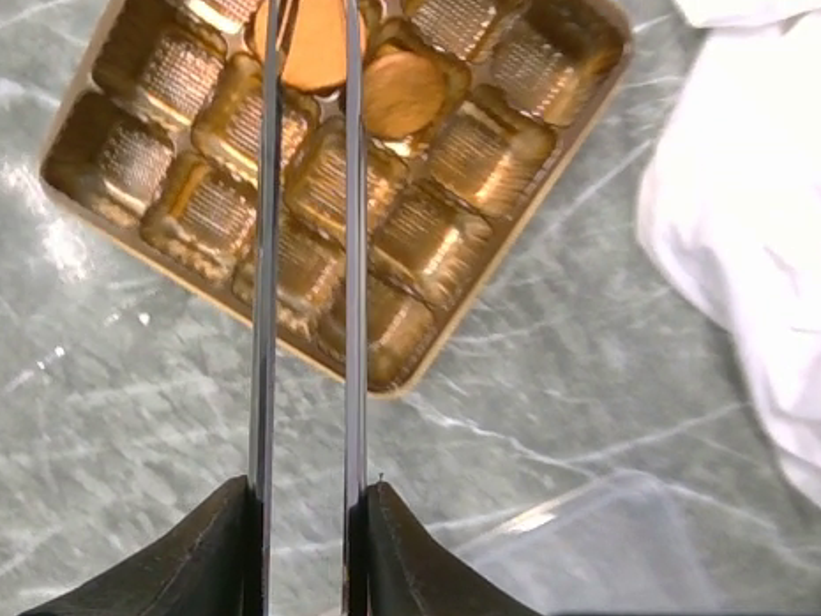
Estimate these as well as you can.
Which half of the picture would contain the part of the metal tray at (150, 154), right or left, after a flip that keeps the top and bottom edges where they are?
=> Right.
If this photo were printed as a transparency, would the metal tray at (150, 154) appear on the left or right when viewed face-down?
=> Right.
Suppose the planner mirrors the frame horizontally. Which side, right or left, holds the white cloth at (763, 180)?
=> Left.
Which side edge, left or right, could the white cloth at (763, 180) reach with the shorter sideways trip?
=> Right.
